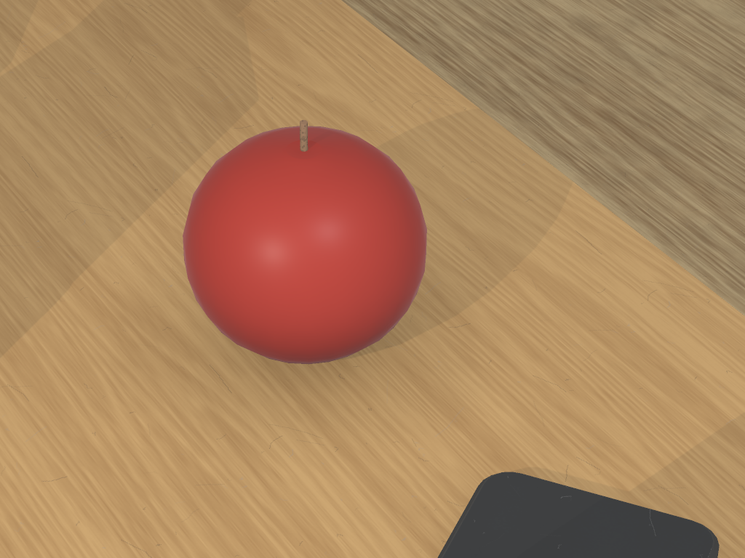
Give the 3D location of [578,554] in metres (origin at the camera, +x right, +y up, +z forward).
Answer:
(0.060, -0.080, 0.597)

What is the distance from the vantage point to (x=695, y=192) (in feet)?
8.082

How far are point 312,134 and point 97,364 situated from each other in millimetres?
105

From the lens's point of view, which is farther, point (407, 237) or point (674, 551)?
point (407, 237)

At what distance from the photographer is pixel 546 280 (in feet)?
2.365

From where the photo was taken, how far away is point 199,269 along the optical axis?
652 mm

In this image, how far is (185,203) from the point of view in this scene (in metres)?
0.758

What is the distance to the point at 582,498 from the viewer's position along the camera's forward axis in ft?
2.022

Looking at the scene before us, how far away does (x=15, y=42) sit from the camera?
0.855 m

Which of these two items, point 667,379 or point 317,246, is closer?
point 317,246

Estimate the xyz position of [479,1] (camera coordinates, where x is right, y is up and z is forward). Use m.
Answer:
(0.148, 0.387, 2.852)

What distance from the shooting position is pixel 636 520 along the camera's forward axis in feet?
1.996

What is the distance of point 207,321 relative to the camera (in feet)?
2.296

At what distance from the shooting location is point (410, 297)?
0.663m

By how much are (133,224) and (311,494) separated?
161mm

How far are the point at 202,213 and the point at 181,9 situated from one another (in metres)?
0.248

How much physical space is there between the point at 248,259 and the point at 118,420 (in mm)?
69

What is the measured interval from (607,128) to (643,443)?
195.7 cm

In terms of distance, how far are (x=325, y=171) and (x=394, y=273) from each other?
0.128 ft

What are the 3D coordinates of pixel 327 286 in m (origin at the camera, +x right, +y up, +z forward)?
(-0.014, -0.002, 0.637)
